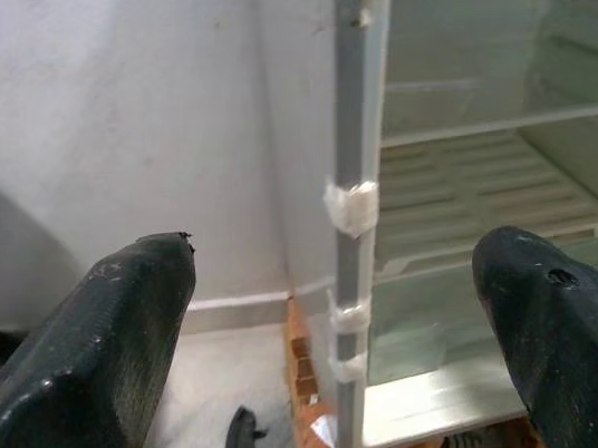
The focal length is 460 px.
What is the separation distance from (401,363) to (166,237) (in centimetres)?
59.4

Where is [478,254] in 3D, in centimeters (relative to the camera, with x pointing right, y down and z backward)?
(3.9, 0.7, -9.7)

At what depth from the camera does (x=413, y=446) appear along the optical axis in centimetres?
65.2

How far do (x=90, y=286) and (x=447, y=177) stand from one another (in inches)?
23.78

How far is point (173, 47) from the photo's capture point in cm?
66.7

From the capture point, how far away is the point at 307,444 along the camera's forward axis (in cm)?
65.8

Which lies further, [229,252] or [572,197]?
[229,252]

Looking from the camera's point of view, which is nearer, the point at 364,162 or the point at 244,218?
the point at 364,162

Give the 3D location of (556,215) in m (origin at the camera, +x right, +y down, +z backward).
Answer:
(0.319, -0.010, -0.553)

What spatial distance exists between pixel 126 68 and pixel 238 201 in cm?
29.0

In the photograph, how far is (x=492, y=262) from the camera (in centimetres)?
9.0

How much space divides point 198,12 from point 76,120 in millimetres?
261

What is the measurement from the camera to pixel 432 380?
0.649 m

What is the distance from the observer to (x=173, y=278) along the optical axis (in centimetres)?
9.1

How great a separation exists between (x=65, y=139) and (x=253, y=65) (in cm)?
32.9

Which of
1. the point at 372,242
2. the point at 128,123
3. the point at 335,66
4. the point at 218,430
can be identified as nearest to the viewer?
the point at 335,66

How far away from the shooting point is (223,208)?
85.0 centimetres

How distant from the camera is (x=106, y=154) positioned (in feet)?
2.489

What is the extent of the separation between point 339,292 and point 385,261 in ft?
0.450

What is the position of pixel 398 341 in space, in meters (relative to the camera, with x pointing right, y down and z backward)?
(0.132, 0.156, -0.597)

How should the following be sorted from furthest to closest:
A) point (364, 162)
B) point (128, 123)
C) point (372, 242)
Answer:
point (128, 123) → point (372, 242) → point (364, 162)

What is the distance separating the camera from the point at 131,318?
0.225 feet

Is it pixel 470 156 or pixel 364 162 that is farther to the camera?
pixel 470 156
